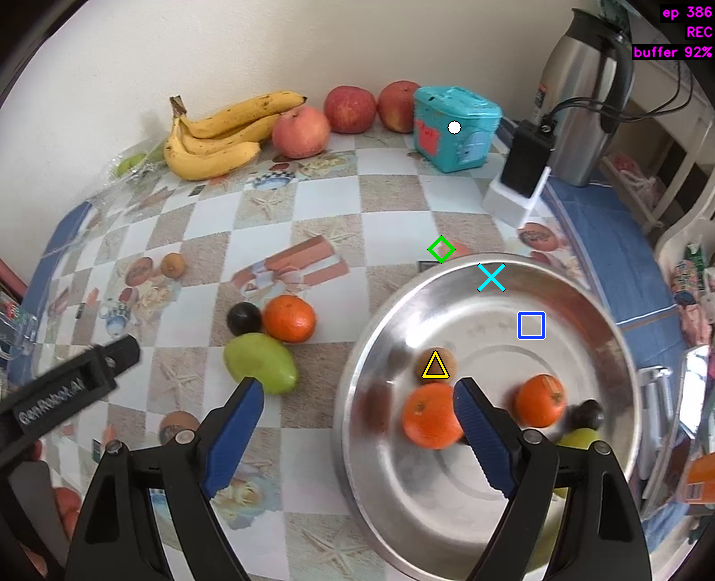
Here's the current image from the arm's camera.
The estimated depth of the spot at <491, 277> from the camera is 18.4 cm.
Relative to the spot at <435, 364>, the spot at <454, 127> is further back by 5.5 cm.
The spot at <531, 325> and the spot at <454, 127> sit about 19.9 cm from each other.
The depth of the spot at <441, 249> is 22.3 cm.
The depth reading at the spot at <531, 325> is 18.6 cm.
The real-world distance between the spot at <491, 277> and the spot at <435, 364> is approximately 8.0 cm.
